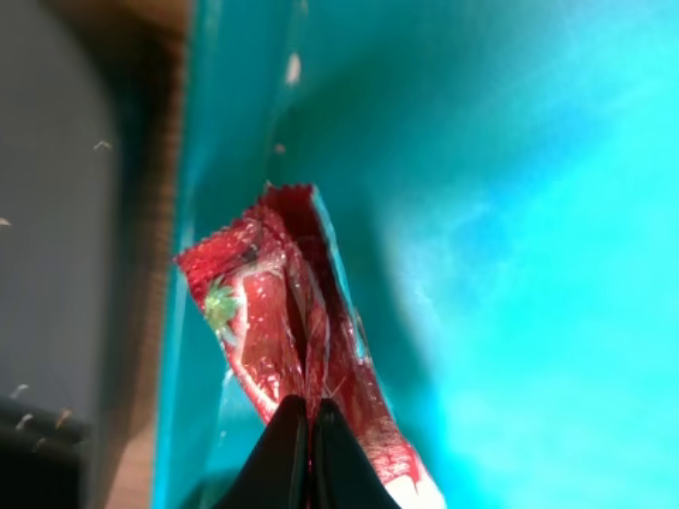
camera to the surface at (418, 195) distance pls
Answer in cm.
11.2
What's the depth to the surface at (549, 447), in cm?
14.8
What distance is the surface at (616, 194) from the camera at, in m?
0.108
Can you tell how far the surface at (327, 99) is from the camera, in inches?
4.0
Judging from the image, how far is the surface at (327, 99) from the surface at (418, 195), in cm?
3.1
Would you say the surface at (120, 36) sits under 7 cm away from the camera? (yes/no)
No
